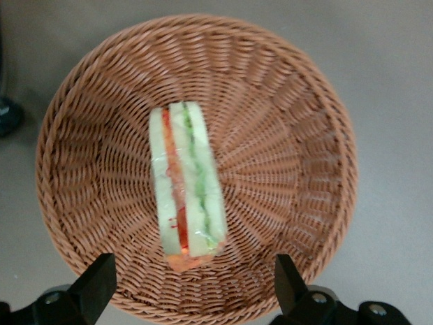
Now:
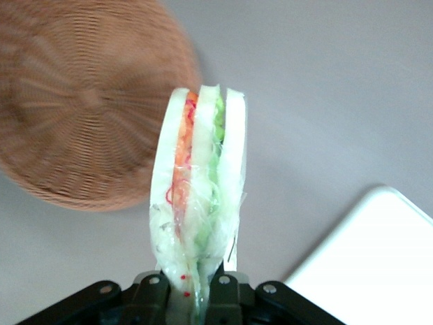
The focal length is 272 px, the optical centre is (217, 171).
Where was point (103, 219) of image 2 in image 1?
hidden
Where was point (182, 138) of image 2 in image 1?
moved
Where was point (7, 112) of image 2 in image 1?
[89, 183]
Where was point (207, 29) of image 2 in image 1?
[355, 115]
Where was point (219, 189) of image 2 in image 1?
moved
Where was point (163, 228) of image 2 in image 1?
moved
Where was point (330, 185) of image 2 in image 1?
out of view
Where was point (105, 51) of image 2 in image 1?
[233, 125]
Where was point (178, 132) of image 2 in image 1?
moved
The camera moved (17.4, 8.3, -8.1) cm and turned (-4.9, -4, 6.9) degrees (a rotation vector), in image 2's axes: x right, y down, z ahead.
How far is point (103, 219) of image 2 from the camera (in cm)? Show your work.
In image 1: hidden, so can't triangulate
Estimated depth ≈ 42.8 cm
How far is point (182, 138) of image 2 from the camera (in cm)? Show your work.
In image 1: it moved, so can't triangulate
Estimated depth ≈ 12.3 cm
